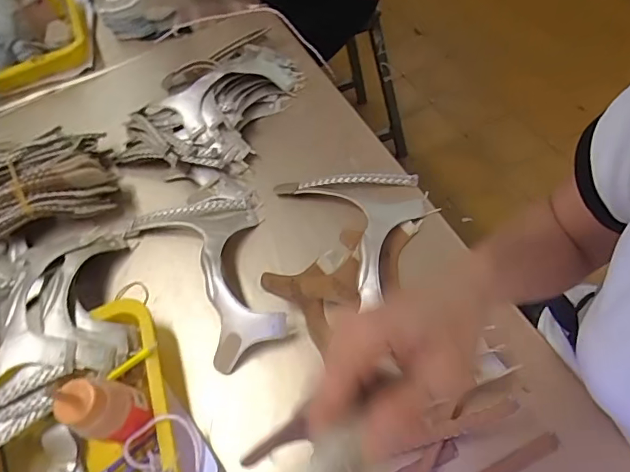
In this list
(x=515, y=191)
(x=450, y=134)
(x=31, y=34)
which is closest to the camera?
(x=31, y=34)

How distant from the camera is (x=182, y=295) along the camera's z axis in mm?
568

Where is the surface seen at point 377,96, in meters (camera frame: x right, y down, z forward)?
(0.237, -0.527, 1.809)

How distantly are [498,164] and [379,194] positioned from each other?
1208 mm

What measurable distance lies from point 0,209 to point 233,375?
1.230 feet

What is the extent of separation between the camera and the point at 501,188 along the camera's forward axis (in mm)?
1448

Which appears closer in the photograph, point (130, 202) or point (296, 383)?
point (296, 383)

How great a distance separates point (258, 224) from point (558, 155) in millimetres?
1181

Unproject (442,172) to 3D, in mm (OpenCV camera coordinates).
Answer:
(434, -218, 1625)

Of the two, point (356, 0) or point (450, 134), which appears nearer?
point (356, 0)

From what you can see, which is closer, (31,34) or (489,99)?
(31,34)

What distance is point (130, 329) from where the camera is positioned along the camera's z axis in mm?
522

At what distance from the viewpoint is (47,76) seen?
0.860m

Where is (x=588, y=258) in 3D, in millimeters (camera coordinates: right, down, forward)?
(211, 17, 362)

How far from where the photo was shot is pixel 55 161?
63.3 centimetres

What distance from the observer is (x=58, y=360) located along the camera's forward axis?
0.485 metres

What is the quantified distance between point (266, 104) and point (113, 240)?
0.959 feet

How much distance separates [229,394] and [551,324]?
339 mm

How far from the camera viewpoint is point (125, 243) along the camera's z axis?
621mm

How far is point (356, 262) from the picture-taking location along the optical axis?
53.0 centimetres

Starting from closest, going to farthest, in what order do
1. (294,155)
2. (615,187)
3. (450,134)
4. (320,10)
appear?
(615,187) → (294,155) → (320,10) → (450,134)

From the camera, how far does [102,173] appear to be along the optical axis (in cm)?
63.4

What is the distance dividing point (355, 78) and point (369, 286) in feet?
4.350
